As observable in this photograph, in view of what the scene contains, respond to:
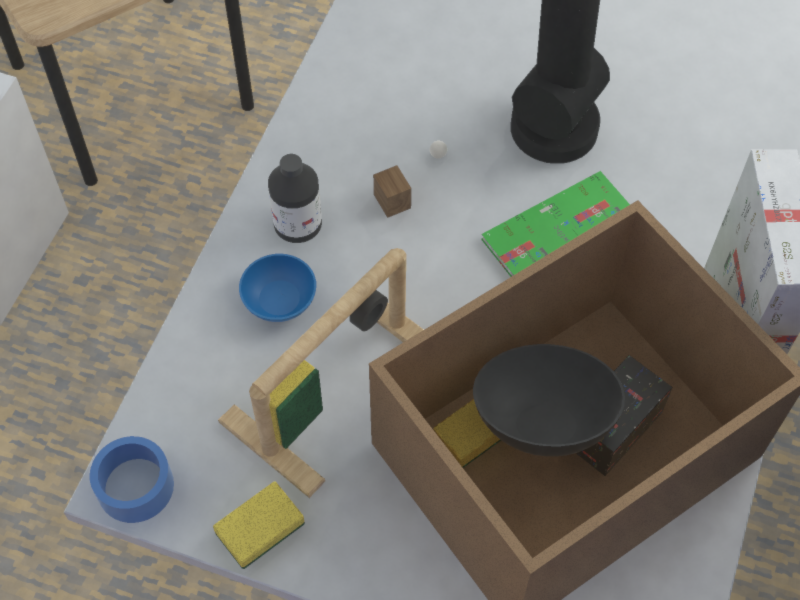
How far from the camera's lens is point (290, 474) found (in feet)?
5.21

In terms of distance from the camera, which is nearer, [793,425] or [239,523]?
[239,523]

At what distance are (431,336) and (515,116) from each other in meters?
0.53

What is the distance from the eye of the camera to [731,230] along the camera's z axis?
5.173 ft

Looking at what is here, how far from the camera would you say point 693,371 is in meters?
1.63

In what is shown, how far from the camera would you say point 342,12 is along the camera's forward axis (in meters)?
2.00

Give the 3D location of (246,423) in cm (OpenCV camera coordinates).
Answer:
(-19.8, 15.9, 162.4)

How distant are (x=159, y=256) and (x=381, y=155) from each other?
870 mm

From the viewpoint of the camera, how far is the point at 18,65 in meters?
2.83

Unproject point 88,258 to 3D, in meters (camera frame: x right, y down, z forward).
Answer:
(-0.637, -0.085, 2.581)

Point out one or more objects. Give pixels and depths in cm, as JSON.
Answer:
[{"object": "bowl", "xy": [548, 399], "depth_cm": 157.6}]

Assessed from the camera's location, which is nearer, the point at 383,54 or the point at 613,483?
the point at 613,483

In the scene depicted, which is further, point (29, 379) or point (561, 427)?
point (29, 379)

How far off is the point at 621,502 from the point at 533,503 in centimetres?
24.3

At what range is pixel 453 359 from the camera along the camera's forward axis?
5.069ft

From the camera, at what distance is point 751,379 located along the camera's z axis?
4.968ft

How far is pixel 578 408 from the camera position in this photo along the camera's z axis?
1.56 meters

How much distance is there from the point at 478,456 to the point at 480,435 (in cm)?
3.7
